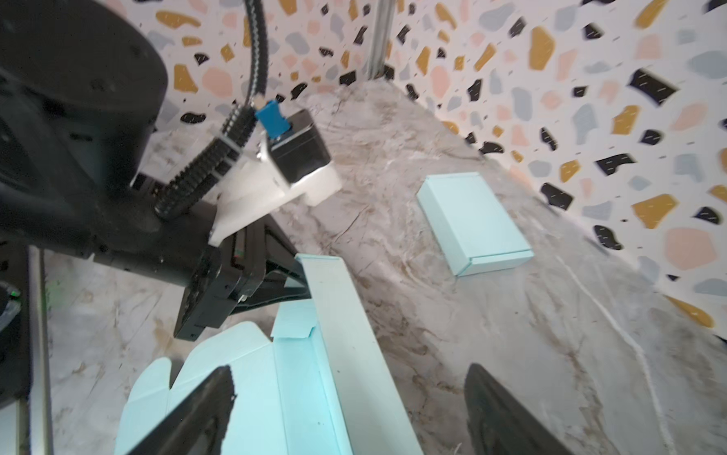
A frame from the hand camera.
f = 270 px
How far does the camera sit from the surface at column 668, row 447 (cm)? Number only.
32.0

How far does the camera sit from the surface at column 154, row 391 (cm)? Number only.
26.0

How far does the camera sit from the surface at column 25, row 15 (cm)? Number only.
8.5

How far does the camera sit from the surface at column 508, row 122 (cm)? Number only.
55.7

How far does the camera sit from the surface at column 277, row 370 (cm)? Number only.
26.8

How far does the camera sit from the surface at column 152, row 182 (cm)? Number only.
16.4

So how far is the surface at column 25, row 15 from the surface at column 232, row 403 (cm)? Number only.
14.1

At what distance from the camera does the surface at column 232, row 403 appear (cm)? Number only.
9.3

